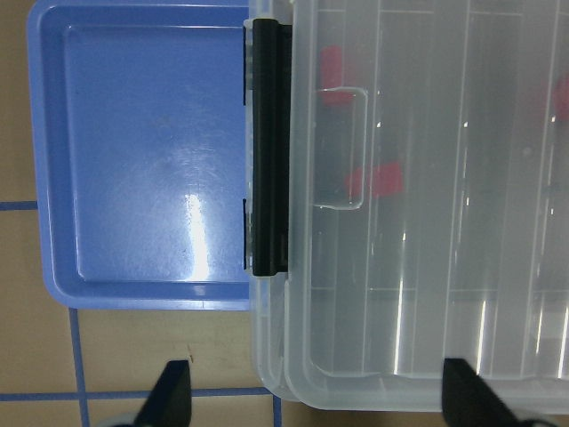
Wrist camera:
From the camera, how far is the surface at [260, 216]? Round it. 29 cm
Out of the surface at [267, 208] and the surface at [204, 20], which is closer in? the surface at [267, 208]
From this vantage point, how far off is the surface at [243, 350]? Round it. 49 cm
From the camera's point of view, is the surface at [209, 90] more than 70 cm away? no
